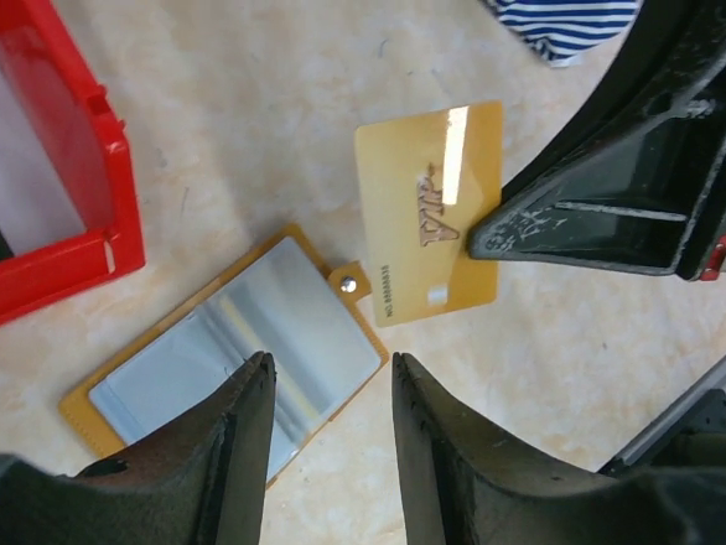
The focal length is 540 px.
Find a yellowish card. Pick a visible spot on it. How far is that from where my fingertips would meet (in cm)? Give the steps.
Where the fingertips would meet: pixel (332, 367), depth ≈ 14.9 cm
Yellowish card: pixel (430, 154), depth ≈ 19.0 cm
Forward = object depth - fingertip depth = 19.0 - 14.9 = 4.1 cm
Right of the fingertips ≈ 3.5 cm
Down from the fingertips ≈ -7.0 cm
Straight-line distance = √(forward² + right² + down²) = √(4.1² + 3.5² + (-7.0)²) = 8.8 cm
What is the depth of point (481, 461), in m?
0.076
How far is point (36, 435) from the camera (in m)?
0.236
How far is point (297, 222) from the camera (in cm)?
32.0
